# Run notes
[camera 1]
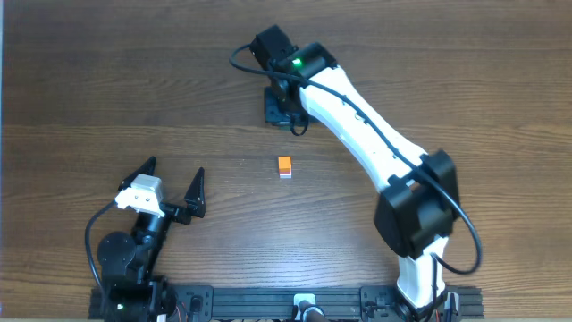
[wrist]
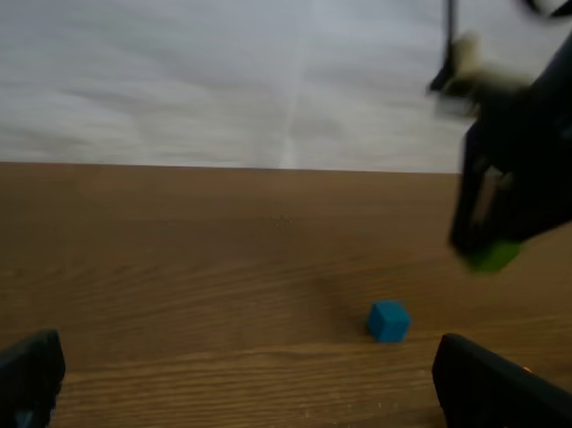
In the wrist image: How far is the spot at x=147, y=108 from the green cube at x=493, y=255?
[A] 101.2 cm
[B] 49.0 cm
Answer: [B]
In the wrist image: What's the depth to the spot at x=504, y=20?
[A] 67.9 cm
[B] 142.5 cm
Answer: [A]
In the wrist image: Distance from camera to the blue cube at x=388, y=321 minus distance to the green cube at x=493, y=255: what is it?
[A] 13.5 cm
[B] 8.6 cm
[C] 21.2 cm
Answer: [B]
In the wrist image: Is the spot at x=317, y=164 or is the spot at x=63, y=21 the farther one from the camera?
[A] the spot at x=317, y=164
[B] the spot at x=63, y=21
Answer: [A]
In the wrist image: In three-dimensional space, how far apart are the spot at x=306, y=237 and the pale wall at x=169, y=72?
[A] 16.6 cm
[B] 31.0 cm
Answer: [B]
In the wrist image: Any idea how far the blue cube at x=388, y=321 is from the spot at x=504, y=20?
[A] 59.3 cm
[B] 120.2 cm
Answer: [A]
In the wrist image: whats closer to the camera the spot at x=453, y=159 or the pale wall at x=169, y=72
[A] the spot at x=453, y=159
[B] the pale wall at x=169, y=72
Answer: [B]
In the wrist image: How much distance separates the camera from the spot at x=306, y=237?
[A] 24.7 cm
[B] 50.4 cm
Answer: [B]
